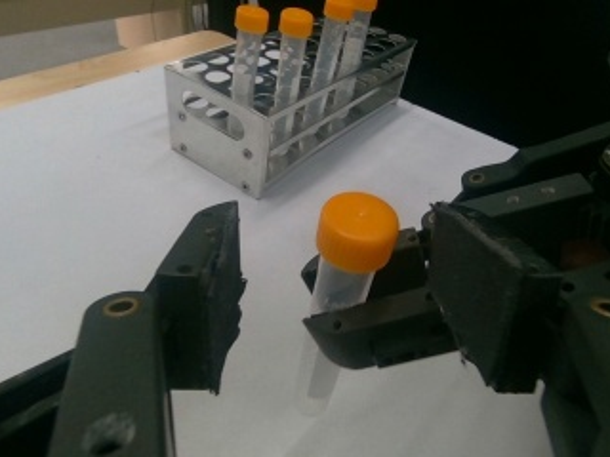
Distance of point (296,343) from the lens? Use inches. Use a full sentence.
In camera coordinates, point (296,343) has a depth of 9.4in.
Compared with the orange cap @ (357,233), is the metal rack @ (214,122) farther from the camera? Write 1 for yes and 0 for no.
1
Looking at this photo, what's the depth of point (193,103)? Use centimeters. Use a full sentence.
The camera is separated from point (193,103) by 32.2cm.
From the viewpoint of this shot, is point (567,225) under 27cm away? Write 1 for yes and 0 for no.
1
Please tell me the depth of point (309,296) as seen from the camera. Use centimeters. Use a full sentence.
Point (309,296) sits 26.4cm from the camera.
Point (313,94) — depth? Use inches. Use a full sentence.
Along the camera's viewing axis, point (313,94) is 12.4in out.
